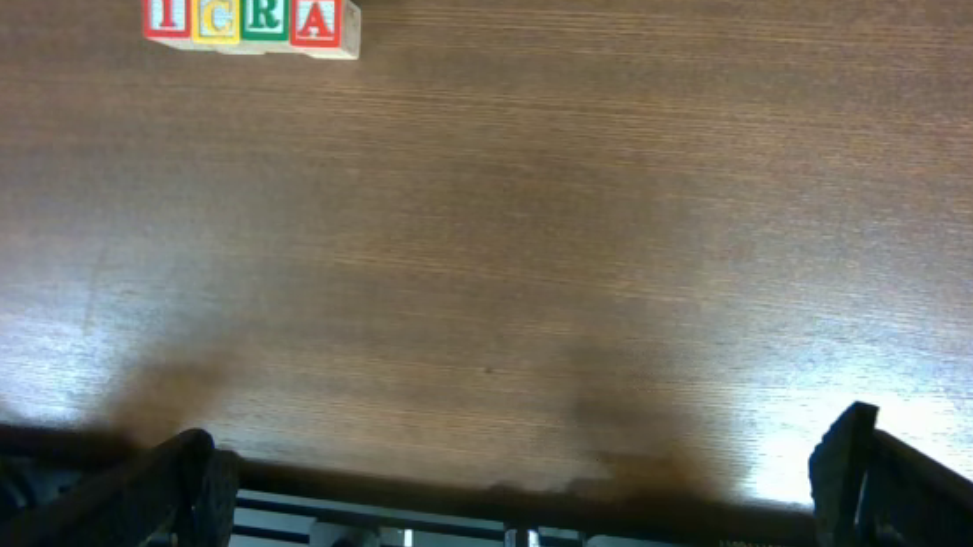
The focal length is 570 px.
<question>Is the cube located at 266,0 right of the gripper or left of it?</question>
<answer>left</answer>
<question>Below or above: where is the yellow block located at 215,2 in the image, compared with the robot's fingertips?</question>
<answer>above</answer>
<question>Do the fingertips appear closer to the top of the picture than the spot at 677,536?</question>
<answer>yes</answer>
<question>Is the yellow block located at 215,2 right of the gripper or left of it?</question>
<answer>left</answer>
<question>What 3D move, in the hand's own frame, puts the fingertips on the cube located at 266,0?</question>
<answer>left by 5.3 inches, up by 2.7 inches and forward by 11.0 inches</answer>
